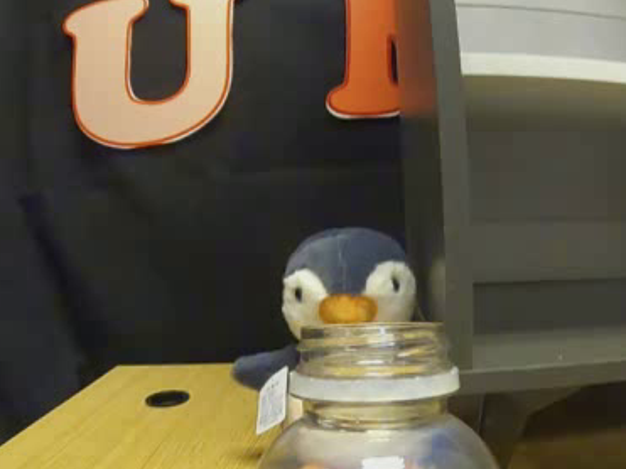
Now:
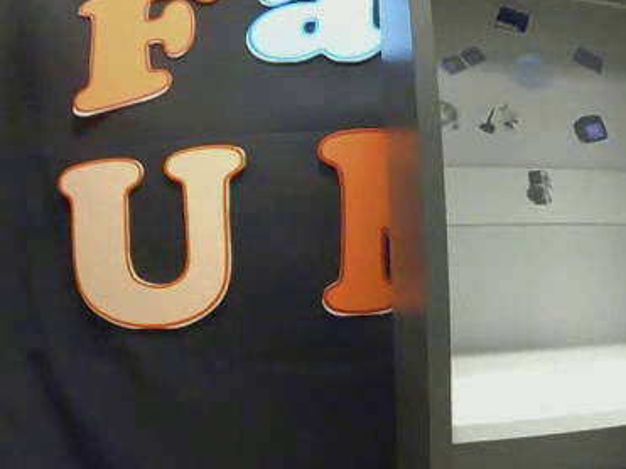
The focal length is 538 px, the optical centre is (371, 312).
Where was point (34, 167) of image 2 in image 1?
[39, 20]
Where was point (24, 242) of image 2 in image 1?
[25, 90]
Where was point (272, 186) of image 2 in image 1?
[277, 7]
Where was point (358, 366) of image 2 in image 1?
[362, 169]
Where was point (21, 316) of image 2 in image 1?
[15, 159]
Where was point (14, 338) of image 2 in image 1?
[6, 182]
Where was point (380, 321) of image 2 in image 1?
[387, 122]
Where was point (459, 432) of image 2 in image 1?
[465, 58]
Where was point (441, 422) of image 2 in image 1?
[443, 62]
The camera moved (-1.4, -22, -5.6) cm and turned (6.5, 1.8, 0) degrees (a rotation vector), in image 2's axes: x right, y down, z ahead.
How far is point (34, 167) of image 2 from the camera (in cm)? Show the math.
Same point in image 1: (39, 20)
Lens distortion: too large to triangulate
Depth by eye ≈ 79.0 cm
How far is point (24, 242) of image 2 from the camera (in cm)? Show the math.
Same point in image 1: (25, 90)
Lens distortion: too large to triangulate
Depth by eye ≈ 80.9 cm
